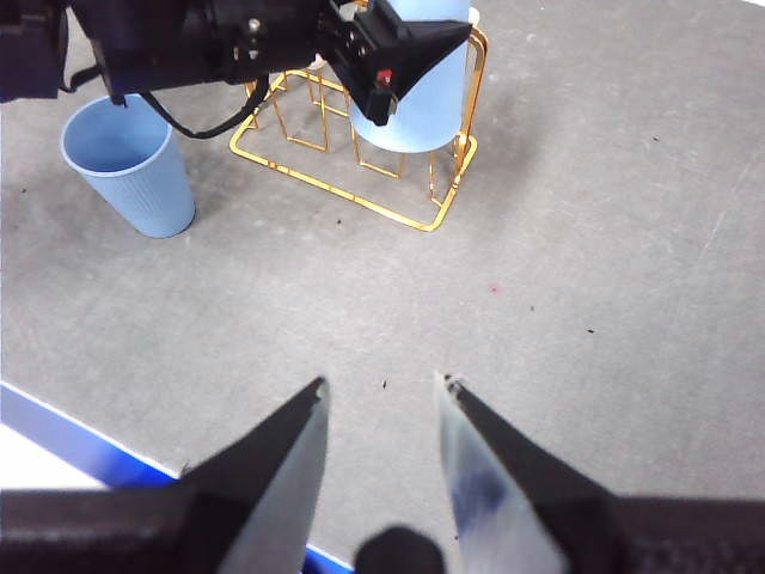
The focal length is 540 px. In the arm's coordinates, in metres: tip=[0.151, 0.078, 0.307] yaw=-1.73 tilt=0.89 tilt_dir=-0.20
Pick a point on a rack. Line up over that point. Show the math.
Rack: pixel (360, 179)
Spot straight below the gripper: (364, 523)
Offset right in the image ~ -0.016 m
Offset up in the image ~ 0.310 m
Image right, in the arm's axes = (cos(yaw), sin(yaw)) = (cos(-1.73), sin(-1.73)) = (-0.159, -0.987)
Image up, in the arm's axes = (-sin(yaw), cos(yaw)) = (0.987, -0.159)
Move = offset right * image right + offset up * image up = -0.016 * (-0.159, -0.987) + 0.310 * (0.987, -0.159) = (0.309, -0.033) m
Goal = tip + move = (0.151, 0.078) + (0.309, -0.033) = (0.460, 0.045) m
Length of the move = sqrt(0.309**2 + (-0.033)**2) = 0.311 m
Lined up before moving (within 0.02 m)? 0.311 >= 0.02, so no
